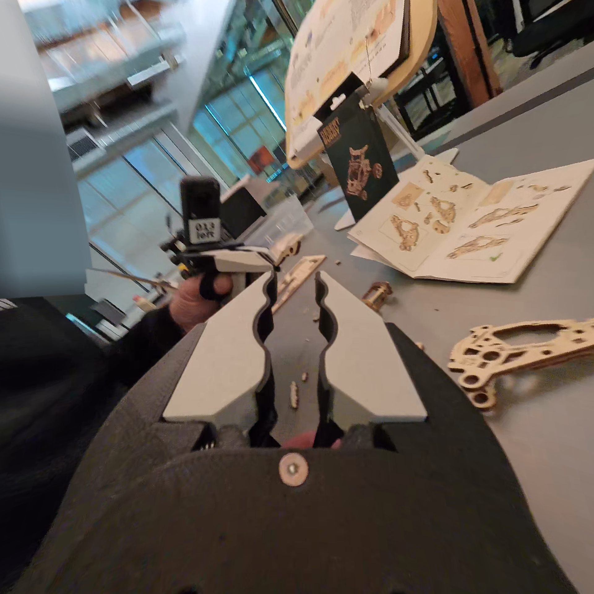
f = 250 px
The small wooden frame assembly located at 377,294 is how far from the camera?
264 millimetres
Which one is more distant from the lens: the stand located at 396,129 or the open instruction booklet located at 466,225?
The stand
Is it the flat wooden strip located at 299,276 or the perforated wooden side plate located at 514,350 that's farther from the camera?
The flat wooden strip
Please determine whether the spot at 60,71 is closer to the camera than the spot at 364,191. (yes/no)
No
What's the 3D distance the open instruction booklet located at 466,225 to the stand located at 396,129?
240 millimetres
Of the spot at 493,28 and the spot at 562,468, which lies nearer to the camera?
The spot at 562,468
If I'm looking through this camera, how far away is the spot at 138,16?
2835 millimetres
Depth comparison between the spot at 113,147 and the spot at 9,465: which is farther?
The spot at 113,147
